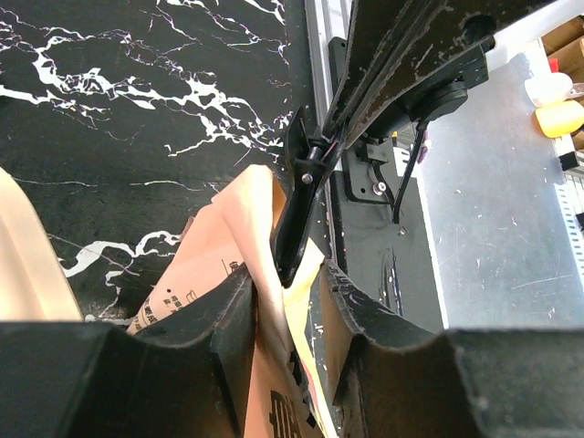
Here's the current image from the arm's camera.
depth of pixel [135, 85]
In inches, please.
11.4 in
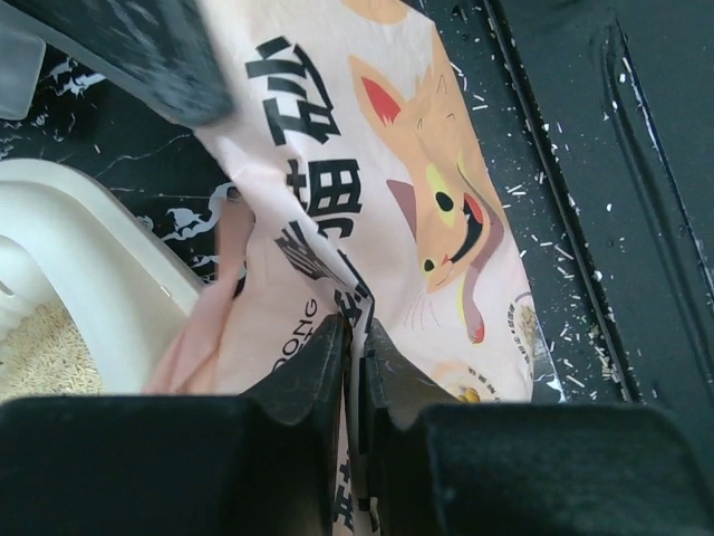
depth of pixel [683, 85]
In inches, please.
10.3 in
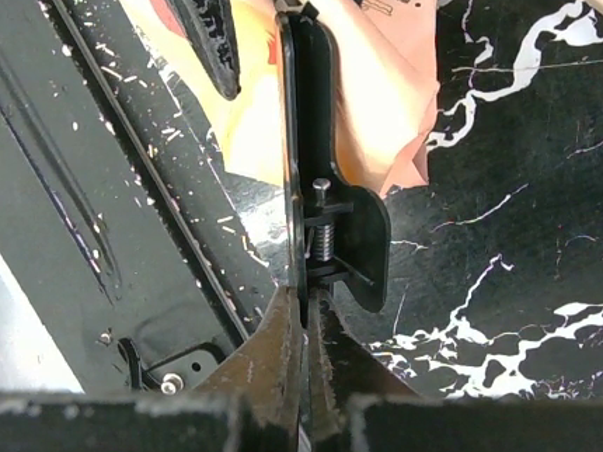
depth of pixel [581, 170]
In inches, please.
10.6 in
